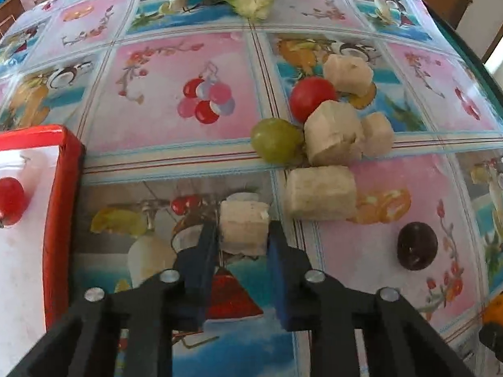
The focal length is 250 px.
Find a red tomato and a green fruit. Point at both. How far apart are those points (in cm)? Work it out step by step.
Red tomato: at (310, 92), depth ≈ 14.0 cm
Green fruit: at (276, 140), depth ≈ 13.1 cm
Gap in the image plane ≈ 3.7 cm
Depth gap = 14.0 - 13.1 = 0.9 cm
Distance = √(gap in the image plane² + depth gap²) = √(3.7² + 0.9²) = 3.8 cm
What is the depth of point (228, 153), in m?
0.15
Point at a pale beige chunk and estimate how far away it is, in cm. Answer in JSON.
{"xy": [320, 193], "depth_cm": 11.3}
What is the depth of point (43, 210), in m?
0.12
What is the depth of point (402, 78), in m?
0.20
